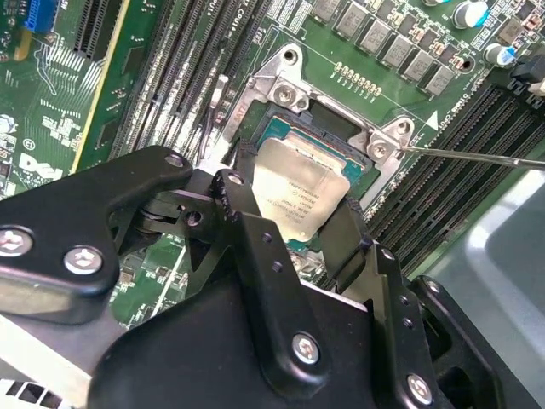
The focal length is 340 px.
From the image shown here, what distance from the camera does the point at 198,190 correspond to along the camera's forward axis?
11.2cm

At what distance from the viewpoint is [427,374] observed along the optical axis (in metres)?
0.074

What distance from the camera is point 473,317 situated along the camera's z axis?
14.9 cm

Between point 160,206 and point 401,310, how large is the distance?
0.075m

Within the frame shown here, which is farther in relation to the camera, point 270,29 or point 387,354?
point 270,29

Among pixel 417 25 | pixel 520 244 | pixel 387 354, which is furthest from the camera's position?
pixel 520 244

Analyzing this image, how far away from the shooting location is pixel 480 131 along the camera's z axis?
14.2 centimetres

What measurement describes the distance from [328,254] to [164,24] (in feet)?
0.369

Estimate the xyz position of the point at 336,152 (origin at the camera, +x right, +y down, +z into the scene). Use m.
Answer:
(0.028, -0.021, 0.143)

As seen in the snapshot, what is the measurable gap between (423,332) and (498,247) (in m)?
0.097

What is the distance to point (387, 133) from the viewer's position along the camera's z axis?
0.145 meters

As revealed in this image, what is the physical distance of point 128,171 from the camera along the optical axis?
93mm

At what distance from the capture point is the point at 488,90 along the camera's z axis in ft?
0.438

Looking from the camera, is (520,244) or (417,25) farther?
(520,244)

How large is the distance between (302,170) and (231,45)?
0.188 ft

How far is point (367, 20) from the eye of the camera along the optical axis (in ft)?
0.408

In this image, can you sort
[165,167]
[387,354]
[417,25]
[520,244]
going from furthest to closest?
1. [520,244]
2. [417,25]
3. [165,167]
4. [387,354]

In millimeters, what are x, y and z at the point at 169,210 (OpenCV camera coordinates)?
(-32, 3, 104)

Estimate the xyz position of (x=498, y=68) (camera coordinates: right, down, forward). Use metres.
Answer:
(0.089, -0.052, 0.131)

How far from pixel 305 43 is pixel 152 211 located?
85 mm

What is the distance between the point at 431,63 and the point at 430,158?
4.2cm

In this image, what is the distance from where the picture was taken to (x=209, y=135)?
0.480 feet
